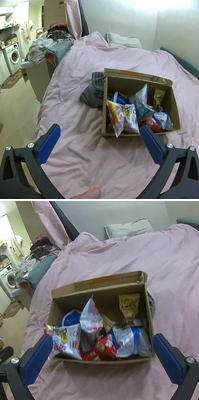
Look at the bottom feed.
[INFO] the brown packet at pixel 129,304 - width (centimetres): 5
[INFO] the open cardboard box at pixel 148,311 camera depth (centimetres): 26
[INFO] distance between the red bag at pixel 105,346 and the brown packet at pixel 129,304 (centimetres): 13
